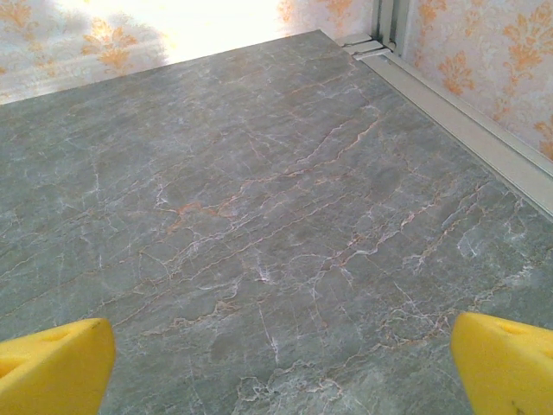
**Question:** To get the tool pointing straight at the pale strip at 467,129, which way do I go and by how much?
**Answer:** right 163 mm, up 3 mm

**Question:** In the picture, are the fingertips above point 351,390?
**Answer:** yes

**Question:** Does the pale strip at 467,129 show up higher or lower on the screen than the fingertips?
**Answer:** higher

